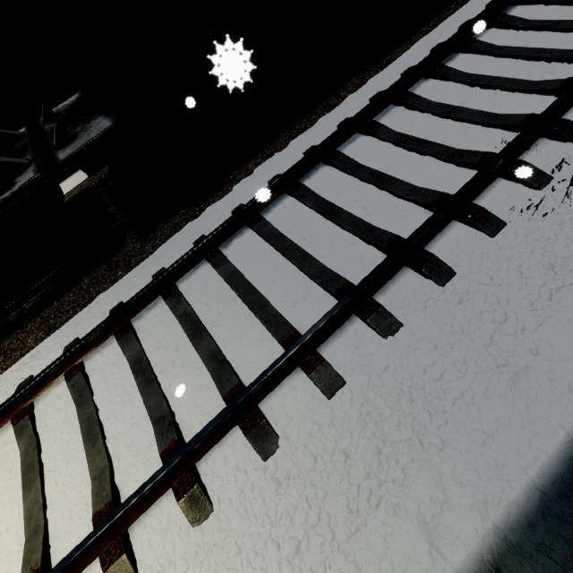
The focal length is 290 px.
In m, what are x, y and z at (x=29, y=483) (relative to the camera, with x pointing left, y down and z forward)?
(2.75, 2.10, 3.07)

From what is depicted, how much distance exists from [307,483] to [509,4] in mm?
7720

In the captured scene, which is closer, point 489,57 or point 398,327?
point 398,327

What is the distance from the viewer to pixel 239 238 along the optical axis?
4.07 meters

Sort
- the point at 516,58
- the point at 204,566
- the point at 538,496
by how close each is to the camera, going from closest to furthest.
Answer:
the point at 538,496, the point at 204,566, the point at 516,58

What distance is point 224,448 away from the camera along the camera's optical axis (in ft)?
8.61

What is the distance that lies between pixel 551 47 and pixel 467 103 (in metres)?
1.52

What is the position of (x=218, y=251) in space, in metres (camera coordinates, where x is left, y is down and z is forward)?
(0.93, -0.48, 3.90)

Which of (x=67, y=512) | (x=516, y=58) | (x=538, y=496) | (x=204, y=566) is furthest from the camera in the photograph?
(x=516, y=58)

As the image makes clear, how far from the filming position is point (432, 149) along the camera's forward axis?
3746 mm

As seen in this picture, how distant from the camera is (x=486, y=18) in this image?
15.6 ft

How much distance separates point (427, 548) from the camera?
1985mm

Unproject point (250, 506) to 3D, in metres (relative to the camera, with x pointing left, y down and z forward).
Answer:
(0.30, 1.81, 2.36)

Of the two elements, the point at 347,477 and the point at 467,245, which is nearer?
the point at 347,477

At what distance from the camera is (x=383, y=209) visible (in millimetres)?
3543

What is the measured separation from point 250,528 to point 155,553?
2.79 ft

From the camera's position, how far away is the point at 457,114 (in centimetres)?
395

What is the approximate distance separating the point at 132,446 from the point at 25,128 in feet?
20.3

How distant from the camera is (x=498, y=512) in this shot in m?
1.98

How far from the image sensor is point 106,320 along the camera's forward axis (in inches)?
144

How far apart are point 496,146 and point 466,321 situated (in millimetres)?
2405

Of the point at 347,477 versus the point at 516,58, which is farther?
the point at 516,58

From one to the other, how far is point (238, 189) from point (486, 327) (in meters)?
4.07
